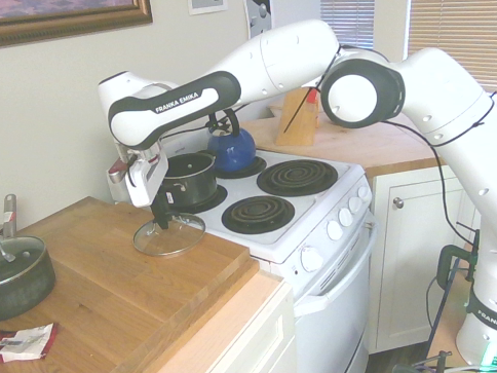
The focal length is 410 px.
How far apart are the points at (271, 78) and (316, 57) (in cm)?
8.0
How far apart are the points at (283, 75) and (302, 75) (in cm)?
3.0
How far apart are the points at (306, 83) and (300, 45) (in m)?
0.066
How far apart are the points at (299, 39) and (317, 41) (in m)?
0.029
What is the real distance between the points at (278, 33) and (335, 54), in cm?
9.7
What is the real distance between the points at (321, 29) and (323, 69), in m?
0.061
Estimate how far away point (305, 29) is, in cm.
63.8
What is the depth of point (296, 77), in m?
0.656
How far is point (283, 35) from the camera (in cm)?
64.9
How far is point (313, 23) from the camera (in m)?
0.644
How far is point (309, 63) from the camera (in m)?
0.639
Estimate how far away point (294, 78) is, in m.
0.658
